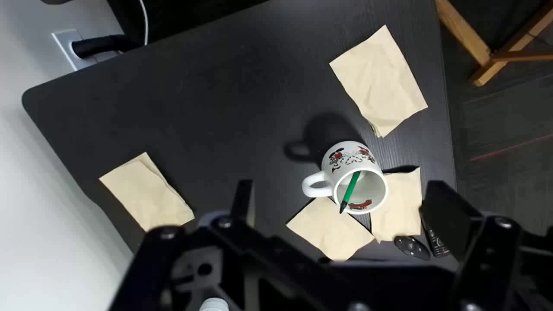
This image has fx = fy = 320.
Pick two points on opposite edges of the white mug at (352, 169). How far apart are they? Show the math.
Real span ~ 12.0 cm
Edge pixels: (338, 205), (363, 144)
Apparent span = sqrt((363 - 338)**2 + (205 - 144)**2) = 66 px
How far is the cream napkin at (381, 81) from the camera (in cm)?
51.2
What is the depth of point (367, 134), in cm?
58.5
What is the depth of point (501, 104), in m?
1.49
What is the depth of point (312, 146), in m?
0.59
